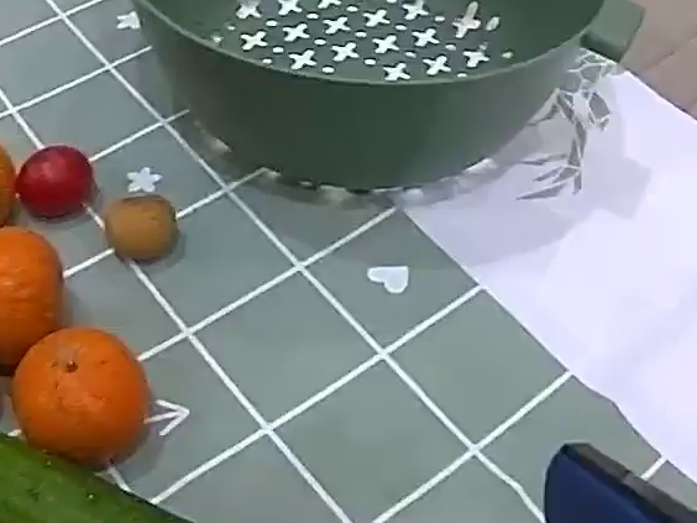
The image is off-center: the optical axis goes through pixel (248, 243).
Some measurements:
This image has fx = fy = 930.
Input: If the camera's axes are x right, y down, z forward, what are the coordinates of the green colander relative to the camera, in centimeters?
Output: (5.7, -10.5, 44.2)
